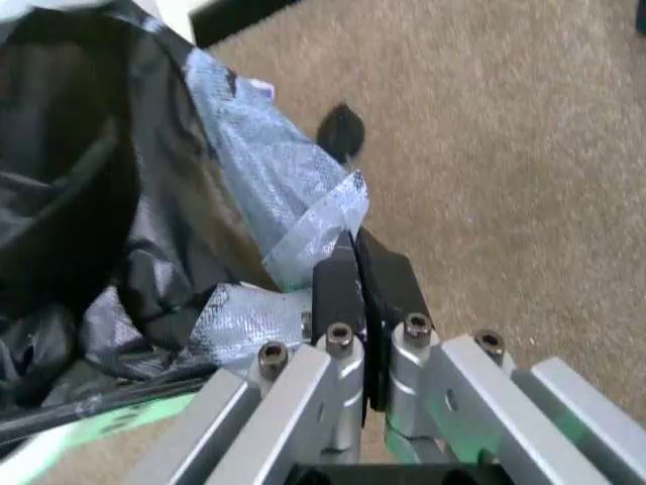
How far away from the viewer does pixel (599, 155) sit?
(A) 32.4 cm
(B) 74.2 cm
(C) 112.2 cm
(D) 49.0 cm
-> A
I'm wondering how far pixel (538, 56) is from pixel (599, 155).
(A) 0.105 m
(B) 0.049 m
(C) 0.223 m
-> A
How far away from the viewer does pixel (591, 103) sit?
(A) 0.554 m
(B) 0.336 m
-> B
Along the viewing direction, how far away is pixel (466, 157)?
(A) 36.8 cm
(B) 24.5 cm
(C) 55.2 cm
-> A
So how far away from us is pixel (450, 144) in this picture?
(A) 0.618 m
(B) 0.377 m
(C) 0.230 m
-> B
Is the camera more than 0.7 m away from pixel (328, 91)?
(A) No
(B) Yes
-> A
